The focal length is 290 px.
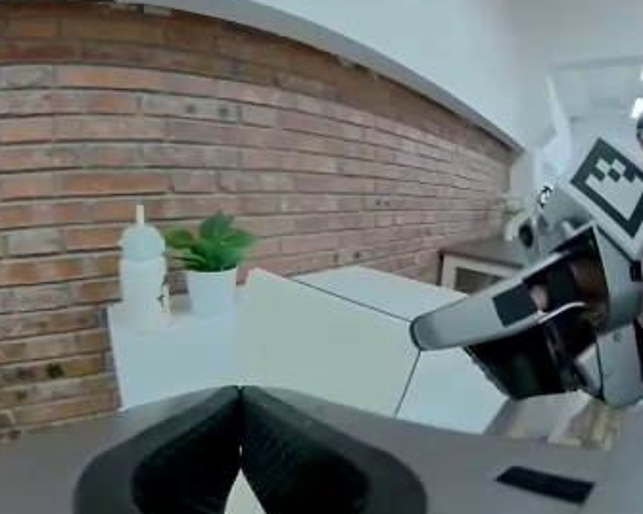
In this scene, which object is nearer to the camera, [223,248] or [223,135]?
[223,248]

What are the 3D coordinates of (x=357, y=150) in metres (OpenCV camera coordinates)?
(0.139, -0.376, 1.018)

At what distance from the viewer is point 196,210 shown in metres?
0.65

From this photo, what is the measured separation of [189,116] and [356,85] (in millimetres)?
644

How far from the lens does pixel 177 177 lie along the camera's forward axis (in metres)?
0.60

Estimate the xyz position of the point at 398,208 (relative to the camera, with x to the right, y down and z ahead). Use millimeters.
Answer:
(324, -202, 1234)

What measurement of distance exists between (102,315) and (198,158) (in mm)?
446

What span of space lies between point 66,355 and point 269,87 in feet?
2.90

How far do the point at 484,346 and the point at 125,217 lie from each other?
2.143 ft

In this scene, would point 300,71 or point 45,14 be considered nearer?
point 45,14

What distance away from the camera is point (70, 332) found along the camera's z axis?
478mm

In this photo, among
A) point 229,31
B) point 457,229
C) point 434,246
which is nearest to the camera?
point 229,31

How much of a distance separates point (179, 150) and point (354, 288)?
586mm

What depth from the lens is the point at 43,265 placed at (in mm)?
422

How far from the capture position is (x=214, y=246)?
51.7cm

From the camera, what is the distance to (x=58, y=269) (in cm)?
44.6

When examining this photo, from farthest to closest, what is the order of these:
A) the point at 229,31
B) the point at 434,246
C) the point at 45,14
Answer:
the point at 434,246 > the point at 229,31 > the point at 45,14

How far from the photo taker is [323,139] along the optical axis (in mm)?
900

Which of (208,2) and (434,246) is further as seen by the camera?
(434,246)

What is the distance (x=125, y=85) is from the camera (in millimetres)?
479

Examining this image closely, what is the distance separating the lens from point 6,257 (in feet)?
1.20

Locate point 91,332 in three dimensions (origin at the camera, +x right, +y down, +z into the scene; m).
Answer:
(-0.514, 0.184, 0.512)

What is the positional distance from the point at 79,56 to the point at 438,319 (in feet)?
2.52
